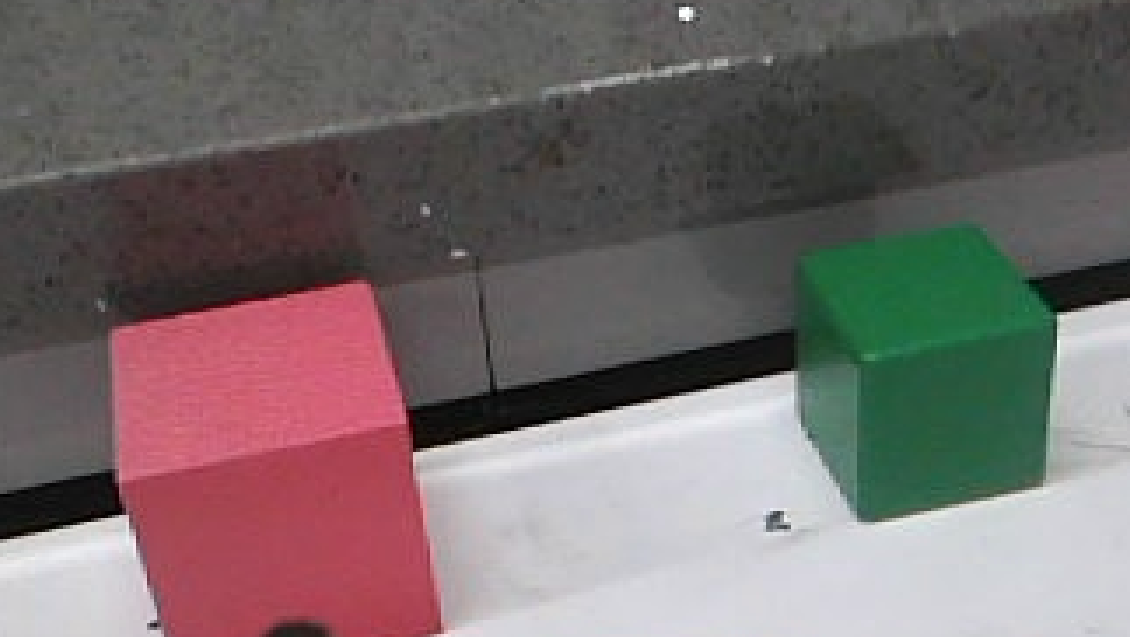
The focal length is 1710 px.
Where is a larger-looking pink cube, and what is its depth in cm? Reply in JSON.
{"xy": [267, 477], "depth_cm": 35.3}
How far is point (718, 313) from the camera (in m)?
0.452
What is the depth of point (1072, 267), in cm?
48.0
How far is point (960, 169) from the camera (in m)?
0.444
